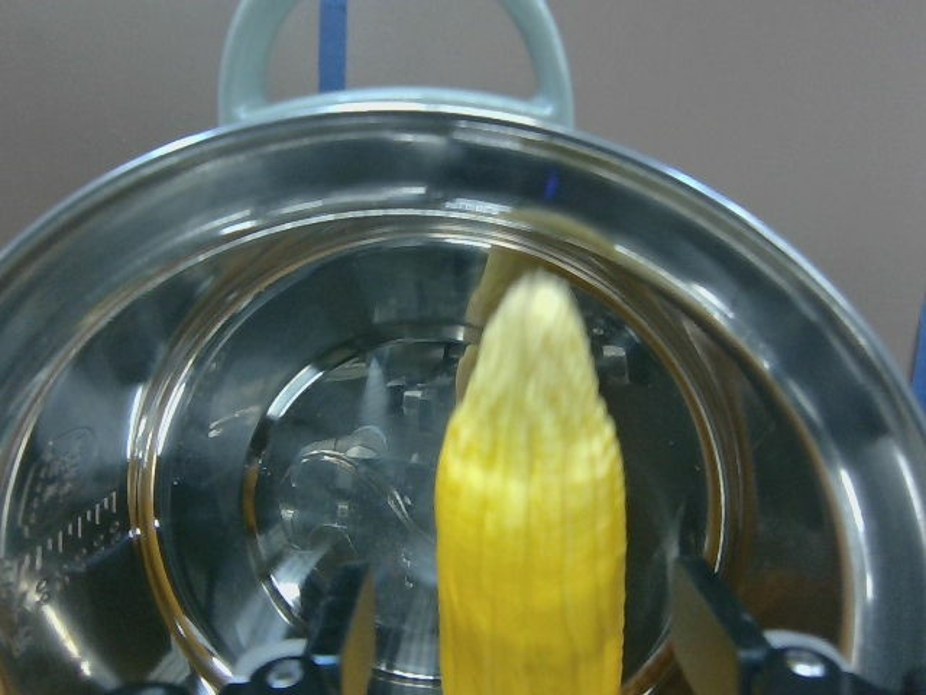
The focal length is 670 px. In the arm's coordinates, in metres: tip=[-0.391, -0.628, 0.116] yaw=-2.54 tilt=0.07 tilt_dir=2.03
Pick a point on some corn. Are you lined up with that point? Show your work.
Corn: pixel (528, 495)
Going straight down, the gripper lands at: (517, 578)
Offset right in the image ≈ 0.002 m
Offset up in the image ≈ 0.023 m
Image right, in the arm's axes = (cos(yaw), sin(yaw)) = (cos(-2.54), sin(-2.54)) = (-0.824, -0.566)
Image up, in the arm's axes = (-sin(yaw), cos(yaw)) = (0.566, -0.824)
Move = offset right * image right + offset up * image up = 0.002 * (-0.824, -0.566) + 0.023 * (0.566, -0.824) = (0.011, -0.020) m
Goal = tip + move = (-0.391, -0.628) + (0.011, -0.020) = (-0.380, -0.648) m
Length of the move = sqrt(0.011^2 + (-0.020)^2) = 0.023 m
Lined up (within 0.02 m)? 0.023 >= 0.02, so no
